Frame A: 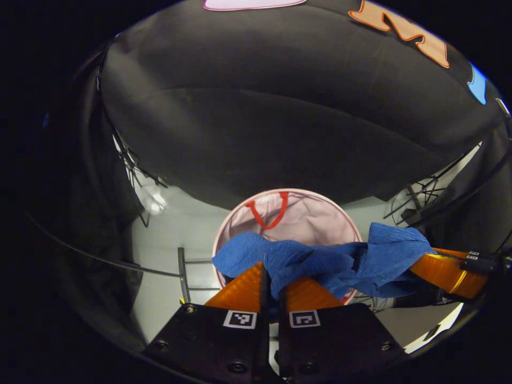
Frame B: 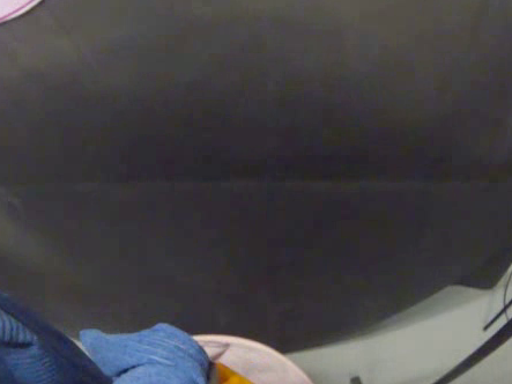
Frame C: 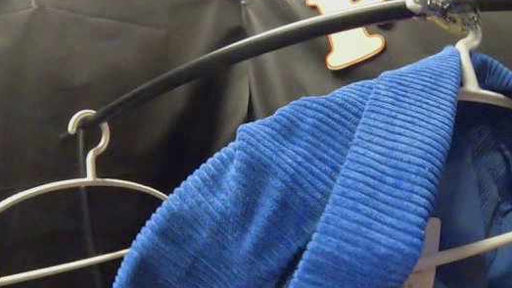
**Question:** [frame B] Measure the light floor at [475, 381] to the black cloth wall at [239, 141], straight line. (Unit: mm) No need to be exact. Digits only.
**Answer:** 1031

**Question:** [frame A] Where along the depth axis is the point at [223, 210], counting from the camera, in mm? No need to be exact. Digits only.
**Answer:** 930

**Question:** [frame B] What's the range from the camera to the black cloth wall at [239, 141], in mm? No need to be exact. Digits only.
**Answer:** 478

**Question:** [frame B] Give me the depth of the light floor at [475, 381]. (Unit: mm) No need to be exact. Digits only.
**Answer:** 820

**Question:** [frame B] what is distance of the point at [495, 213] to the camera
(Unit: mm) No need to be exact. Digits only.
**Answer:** 582

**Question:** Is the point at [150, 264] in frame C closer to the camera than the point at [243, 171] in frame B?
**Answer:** yes

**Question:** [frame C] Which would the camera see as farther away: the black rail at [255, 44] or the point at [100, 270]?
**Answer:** point at [100, 270]

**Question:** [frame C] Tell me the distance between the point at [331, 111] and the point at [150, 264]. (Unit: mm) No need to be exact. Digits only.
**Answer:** 86

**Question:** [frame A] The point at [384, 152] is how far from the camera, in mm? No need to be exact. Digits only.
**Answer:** 406

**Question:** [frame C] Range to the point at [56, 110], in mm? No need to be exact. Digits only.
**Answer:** 452

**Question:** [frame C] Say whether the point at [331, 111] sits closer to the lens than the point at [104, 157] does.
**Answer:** yes

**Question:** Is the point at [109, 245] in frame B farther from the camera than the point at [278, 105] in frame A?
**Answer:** yes

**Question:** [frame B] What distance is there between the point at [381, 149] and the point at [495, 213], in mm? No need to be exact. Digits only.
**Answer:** 307

